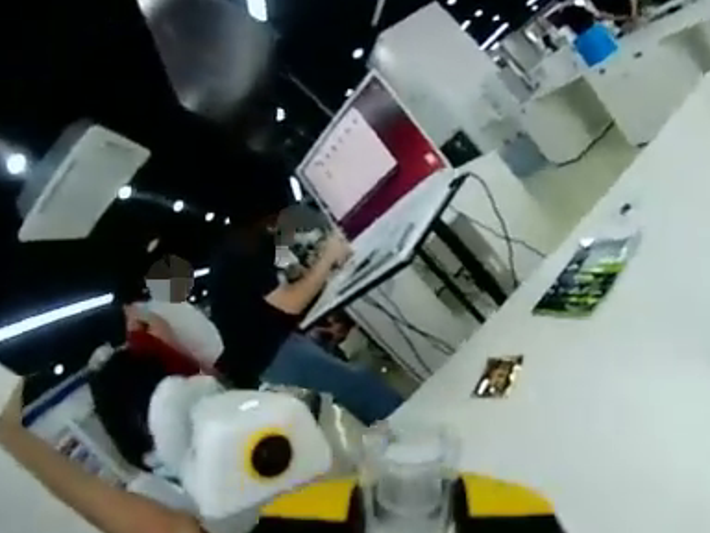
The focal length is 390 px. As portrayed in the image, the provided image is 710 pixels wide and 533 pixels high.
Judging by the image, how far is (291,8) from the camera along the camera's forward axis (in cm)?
310.3

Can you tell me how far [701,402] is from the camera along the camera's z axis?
0.185 meters

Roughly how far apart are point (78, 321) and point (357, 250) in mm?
4731

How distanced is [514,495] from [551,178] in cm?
407.1

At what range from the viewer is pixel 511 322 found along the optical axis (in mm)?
508

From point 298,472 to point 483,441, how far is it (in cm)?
26.5

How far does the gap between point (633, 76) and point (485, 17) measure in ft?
11.323

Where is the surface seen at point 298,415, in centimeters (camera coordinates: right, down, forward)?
(-2.7, 6.7, 16.6)

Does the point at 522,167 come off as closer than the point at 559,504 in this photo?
No

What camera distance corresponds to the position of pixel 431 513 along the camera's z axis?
9.2 cm

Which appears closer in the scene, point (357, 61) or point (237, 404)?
point (237, 404)

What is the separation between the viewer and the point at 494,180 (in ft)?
6.714

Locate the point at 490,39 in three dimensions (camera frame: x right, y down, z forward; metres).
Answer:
(1.833, -3.363, 4.705)

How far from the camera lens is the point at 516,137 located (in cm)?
414.3

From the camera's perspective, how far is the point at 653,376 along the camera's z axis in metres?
0.244

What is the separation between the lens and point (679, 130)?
0.524 metres

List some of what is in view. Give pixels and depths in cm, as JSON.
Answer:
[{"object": "laptop", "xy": [352, 165], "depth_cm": 80.3}]
